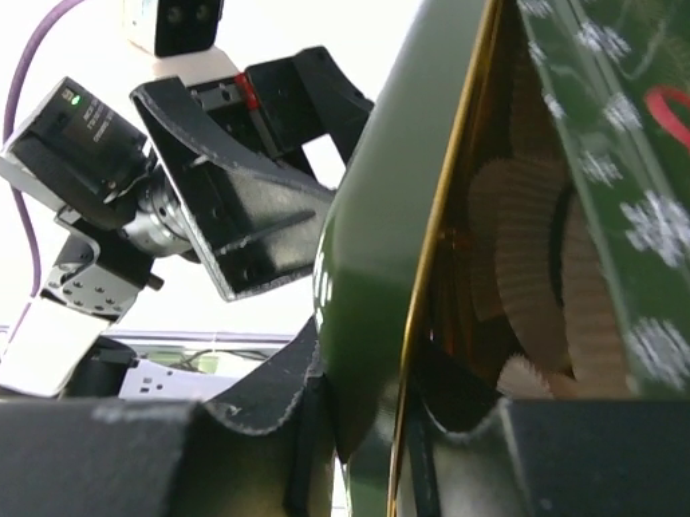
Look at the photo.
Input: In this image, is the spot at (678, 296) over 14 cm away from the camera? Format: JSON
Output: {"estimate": false}
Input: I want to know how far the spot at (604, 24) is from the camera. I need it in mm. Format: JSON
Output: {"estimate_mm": 101}
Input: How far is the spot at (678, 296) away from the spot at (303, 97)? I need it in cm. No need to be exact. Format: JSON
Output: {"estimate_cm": 27}
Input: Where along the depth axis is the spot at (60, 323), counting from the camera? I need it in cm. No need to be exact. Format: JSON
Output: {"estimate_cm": 41}
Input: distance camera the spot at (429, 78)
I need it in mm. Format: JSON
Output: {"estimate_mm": 98}
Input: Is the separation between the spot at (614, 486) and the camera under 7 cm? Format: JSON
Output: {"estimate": true}
